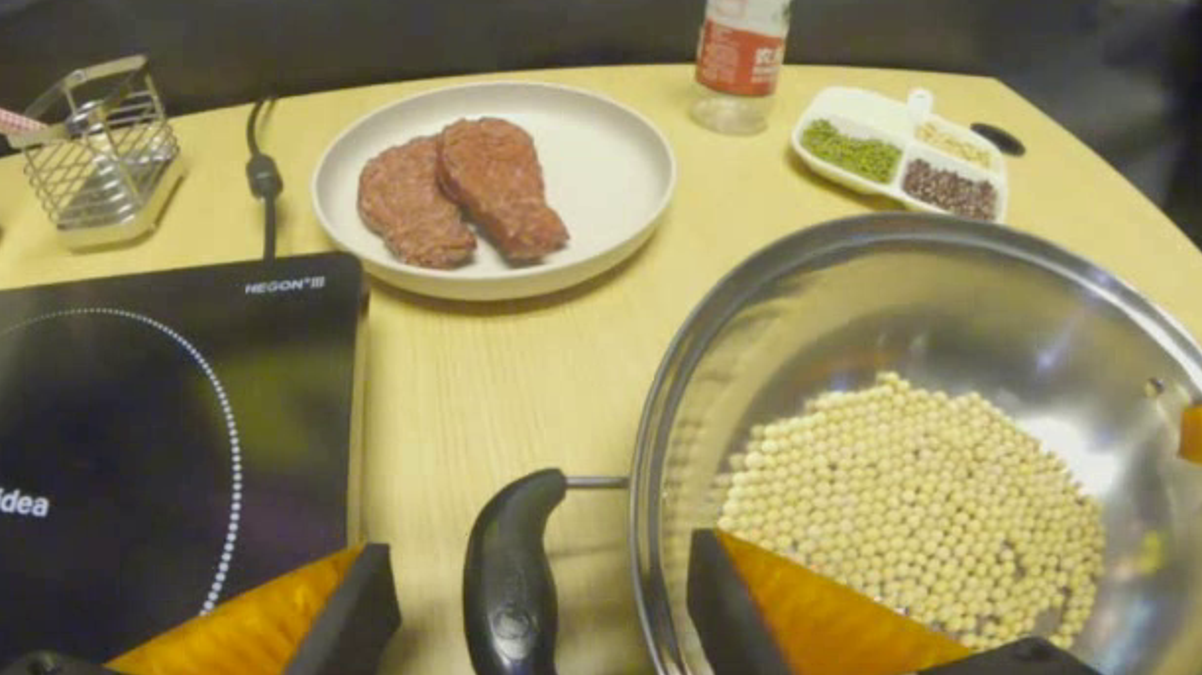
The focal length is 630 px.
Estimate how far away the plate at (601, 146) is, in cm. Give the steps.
Physical size ≈ 21.9 cm
Edge pixels: (313, 190), (672, 190)
Apparent size = 672 - 313 = 359 px
Depth = focal length * physical size / apparent size = 630 * 21.9 / 359 = 38.4 cm
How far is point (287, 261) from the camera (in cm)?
27.5
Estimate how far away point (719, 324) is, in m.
0.188
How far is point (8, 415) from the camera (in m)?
0.197
